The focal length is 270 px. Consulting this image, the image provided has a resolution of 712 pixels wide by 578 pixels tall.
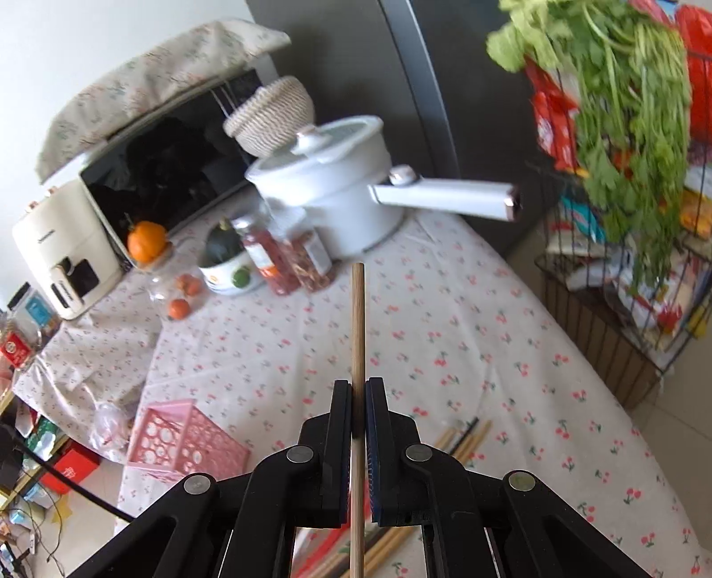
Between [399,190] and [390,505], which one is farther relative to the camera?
[399,190]

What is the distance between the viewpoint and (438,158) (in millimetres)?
636

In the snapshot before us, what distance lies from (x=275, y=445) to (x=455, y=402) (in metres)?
0.19

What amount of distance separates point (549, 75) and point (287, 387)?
505 mm

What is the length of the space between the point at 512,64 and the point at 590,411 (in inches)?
14.17

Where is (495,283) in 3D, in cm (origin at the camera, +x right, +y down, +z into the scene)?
(17.4, -1.9, 38.7)

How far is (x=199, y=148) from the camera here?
60.0 centimetres

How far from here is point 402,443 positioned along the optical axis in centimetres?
8.4

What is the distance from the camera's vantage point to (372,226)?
50.0 cm

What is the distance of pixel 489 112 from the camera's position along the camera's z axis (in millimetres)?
615

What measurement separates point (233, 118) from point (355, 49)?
0.32 m

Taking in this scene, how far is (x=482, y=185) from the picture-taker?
0.36m

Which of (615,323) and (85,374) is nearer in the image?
(615,323)

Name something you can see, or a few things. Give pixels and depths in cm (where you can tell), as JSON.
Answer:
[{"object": "wooden chopstick", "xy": [358, 320]}, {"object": "long handle", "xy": [444, 198], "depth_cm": 39.0}, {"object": "pink basket", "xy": [182, 440], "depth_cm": 23.6}]

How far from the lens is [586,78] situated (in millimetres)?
155

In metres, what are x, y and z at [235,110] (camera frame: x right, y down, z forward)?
(-0.262, -0.404, 0.586)

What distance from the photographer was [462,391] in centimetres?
29.9

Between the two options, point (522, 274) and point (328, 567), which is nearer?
point (328, 567)
